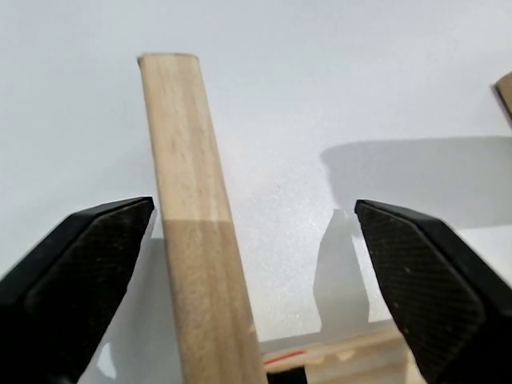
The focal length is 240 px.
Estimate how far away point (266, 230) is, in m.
0.103
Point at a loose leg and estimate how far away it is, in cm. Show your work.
Position in the image: (188, 217)
Endpoints: (163, 224), (230, 215)
Apparent size = sqrt((230 - 163)^2 + (224 - 215)^2) = 68 px
Real size: about 2.1 cm
Depth = focal length * real size / apparent size = 240 * 2.1 / 68 = 7.4 cm
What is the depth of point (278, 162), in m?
0.111
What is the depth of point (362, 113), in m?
0.118
